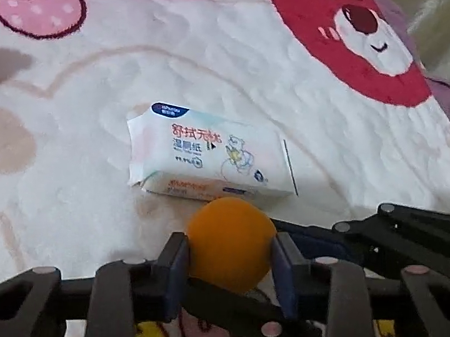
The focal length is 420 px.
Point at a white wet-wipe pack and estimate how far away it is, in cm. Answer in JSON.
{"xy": [184, 153], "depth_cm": 19.8}
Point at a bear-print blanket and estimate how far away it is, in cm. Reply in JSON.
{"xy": [1, 173], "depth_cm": 16.9}
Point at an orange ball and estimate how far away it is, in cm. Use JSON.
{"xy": [230, 236], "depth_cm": 15.8}
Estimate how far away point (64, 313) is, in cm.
9.1
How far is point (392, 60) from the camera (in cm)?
39.1
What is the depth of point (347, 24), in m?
0.37
